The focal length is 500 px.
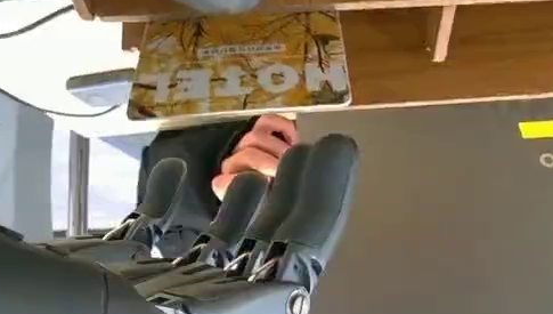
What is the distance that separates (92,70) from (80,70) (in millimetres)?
11

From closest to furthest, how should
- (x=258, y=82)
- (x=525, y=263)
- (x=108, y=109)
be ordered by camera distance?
(x=258, y=82) < (x=525, y=263) < (x=108, y=109)

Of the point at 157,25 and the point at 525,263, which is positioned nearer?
the point at 157,25

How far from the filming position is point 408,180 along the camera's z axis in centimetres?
30.8

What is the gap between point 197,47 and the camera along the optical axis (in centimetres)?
13.2

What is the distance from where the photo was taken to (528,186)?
0.978 ft

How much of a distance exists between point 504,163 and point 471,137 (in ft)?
0.085

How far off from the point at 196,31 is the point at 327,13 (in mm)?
36

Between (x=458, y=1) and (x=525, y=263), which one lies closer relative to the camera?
(x=458, y=1)

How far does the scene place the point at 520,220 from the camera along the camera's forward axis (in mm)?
287

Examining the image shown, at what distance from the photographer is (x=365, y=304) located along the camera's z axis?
272mm

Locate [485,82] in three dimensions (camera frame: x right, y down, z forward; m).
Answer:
(0.066, -0.024, 0.159)

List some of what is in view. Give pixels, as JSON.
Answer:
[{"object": "card", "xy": [241, 64]}]

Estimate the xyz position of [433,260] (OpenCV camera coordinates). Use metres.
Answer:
(0.089, 0.059, 0.281)

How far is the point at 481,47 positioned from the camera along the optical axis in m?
0.163

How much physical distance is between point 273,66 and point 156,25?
3.8 centimetres

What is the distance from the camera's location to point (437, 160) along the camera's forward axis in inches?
12.34

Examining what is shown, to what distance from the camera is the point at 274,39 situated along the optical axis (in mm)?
131
